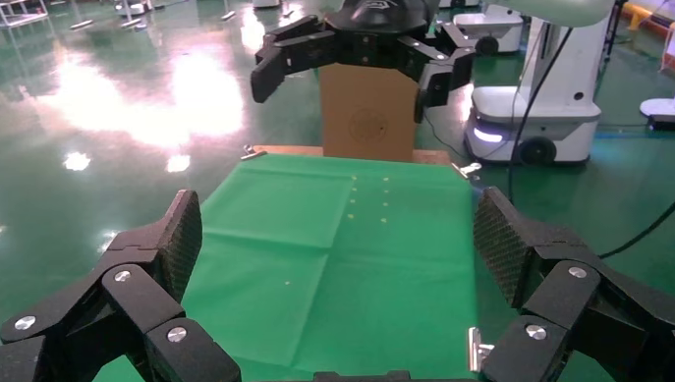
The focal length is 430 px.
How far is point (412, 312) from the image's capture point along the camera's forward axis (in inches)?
31.23

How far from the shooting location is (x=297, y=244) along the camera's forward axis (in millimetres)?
934

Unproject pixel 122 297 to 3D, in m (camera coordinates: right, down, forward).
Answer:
(-0.051, 0.025, 0.098)

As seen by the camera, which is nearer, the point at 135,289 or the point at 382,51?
the point at 135,289

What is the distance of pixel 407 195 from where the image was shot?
1101mm

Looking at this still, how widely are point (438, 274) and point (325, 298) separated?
0.775 feet

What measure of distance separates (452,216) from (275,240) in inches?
16.67

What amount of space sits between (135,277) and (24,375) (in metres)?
0.031

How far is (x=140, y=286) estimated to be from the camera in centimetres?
10.1

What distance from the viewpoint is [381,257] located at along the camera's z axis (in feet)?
2.987

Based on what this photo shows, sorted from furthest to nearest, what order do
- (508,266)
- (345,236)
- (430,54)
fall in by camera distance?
(345,236)
(430,54)
(508,266)

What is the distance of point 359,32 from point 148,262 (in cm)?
26.9

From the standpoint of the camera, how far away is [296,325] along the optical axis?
2.480 feet

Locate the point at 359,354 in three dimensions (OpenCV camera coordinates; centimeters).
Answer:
(3.4, 26.9, 71.5)

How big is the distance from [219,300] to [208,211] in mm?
275

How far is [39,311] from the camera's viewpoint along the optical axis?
94 mm

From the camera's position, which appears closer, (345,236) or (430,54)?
(430,54)

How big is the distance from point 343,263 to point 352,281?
5.1cm

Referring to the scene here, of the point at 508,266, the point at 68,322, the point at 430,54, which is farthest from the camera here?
the point at 430,54

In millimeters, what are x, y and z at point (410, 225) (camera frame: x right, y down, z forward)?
(166, 79, 1003)

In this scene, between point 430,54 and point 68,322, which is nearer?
point 68,322

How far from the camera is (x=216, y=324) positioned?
747 mm

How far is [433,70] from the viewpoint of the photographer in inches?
10.53
